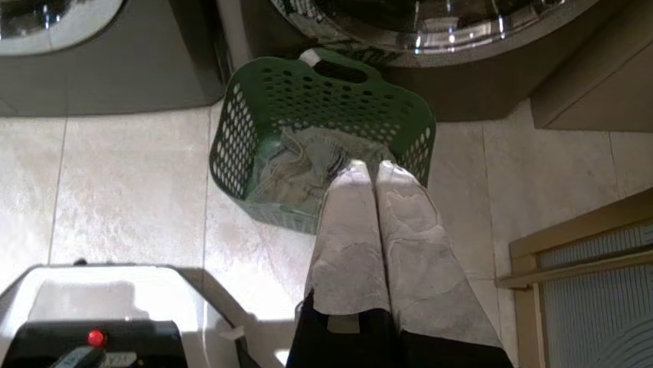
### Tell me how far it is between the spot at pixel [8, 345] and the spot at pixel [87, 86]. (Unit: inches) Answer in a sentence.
The distance is about 20.1 inches.

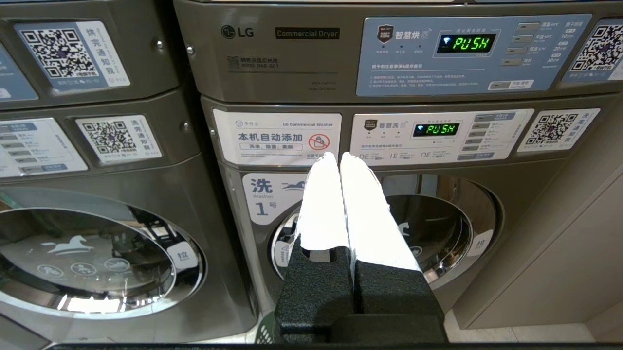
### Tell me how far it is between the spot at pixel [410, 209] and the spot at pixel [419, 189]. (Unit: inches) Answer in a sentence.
The distance is about 3.2 inches.

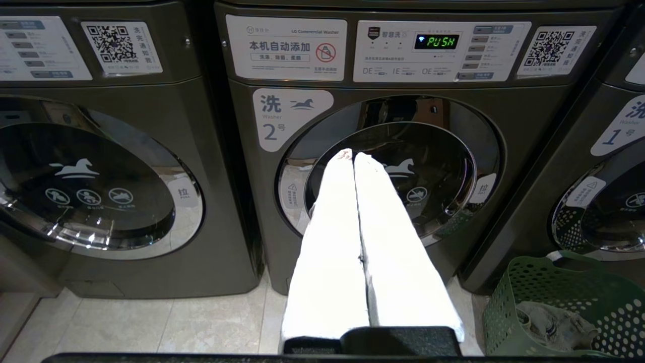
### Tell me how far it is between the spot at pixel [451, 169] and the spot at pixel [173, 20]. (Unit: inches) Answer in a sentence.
The distance is about 25.0 inches.

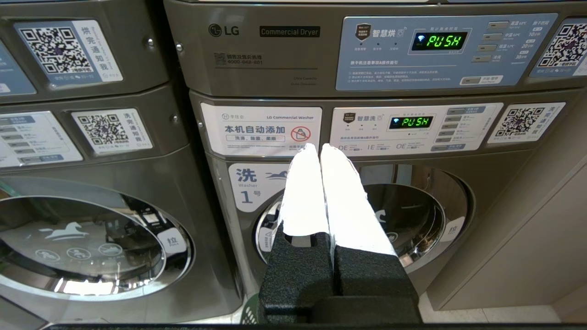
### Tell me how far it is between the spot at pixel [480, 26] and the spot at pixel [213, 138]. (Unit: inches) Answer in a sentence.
The distance is about 16.6 inches.

